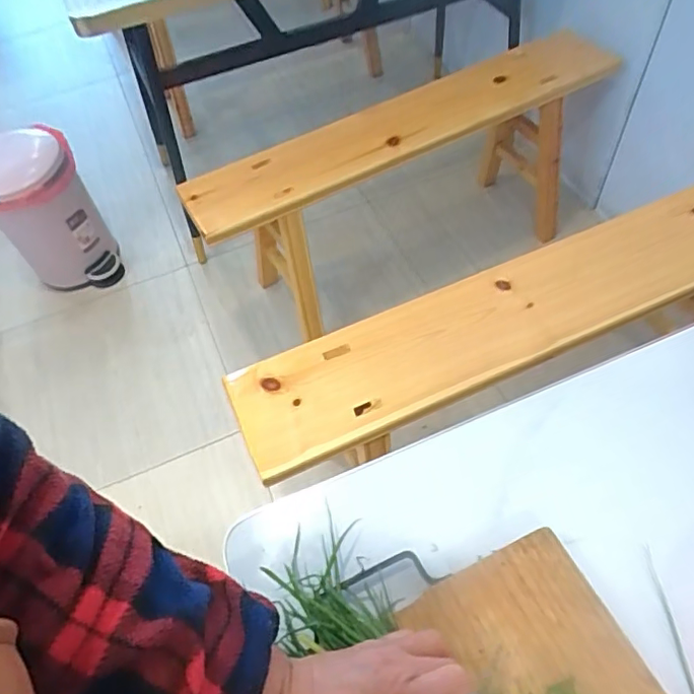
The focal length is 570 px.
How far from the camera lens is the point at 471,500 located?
49.6 cm

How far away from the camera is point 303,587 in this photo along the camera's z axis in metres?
0.44

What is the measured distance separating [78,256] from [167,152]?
1.636 feet

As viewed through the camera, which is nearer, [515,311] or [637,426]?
[637,426]

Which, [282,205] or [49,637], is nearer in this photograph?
[49,637]

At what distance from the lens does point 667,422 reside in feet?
1.73

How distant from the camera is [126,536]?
0.35 meters

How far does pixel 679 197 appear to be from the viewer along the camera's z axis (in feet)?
3.62

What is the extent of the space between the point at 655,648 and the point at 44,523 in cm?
43.5

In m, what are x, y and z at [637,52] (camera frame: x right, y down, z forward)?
(0.769, -0.780, 1.509)

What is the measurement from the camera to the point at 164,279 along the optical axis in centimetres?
152.9

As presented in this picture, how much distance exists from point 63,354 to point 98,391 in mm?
141

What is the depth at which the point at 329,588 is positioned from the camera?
440 millimetres

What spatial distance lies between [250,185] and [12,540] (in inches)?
36.54

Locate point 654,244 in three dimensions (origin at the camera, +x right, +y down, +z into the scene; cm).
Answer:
(56.0, -18.7, 103.7)

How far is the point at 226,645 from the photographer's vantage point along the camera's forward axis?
338 millimetres

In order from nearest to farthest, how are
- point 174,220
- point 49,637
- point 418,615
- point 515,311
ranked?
1. point 49,637
2. point 418,615
3. point 515,311
4. point 174,220

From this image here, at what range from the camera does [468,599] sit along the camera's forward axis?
0.43 m

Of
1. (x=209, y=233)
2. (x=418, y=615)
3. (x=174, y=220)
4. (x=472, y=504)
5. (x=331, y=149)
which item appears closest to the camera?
(x=418, y=615)

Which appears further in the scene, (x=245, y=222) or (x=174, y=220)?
(x=174, y=220)

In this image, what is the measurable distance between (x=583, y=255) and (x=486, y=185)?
0.88 metres

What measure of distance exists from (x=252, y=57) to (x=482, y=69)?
0.57 m

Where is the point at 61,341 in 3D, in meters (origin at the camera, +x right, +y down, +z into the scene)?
(-0.733, -0.014, 1.464)
